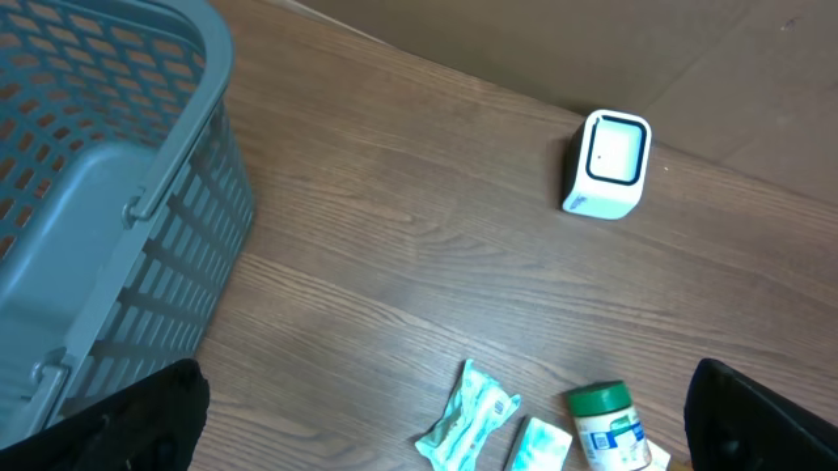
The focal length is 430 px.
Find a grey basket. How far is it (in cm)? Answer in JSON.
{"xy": [123, 315], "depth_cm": 28.7}
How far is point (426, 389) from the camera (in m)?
0.504
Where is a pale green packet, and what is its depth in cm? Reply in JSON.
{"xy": [481, 406], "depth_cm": 47.7}
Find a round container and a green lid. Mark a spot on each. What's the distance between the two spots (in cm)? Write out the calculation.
Round container: pixel (612, 437), depth ≈ 44.5 cm
Green lid: pixel (600, 398), depth ≈ 46.0 cm
Offset in the image plane ≈ 3.7 cm
Depth offset = 46.0 - 44.5 = 1.5 cm
Distance = √(offset in the image plane² + depth offset²) = √(3.7² + 1.5²) = 4.0 cm
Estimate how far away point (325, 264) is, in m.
0.538
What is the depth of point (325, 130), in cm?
59.8
